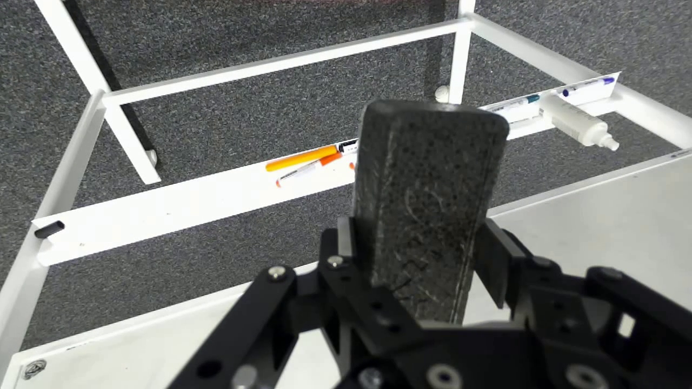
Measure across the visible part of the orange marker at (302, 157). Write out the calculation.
Physical size ≈ 13.5 cm
Opposite edges: (266, 168), (337, 148)
Size in pixels = sqrt((337 - 266)^2 + (168 - 148)^2) = 74 px
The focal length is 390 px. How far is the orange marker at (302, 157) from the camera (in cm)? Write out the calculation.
Distance = focal length * physical size / size in pixels = 390 * 13.5 / 74 = 71.1 cm
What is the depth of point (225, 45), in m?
1.223
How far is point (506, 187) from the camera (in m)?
2.224
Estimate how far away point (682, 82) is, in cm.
218.8
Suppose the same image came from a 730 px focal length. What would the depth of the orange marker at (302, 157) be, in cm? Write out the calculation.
Distance = focal length * physical size / size in pixels = 730 * 13.5 / 74 = 133.2 cm
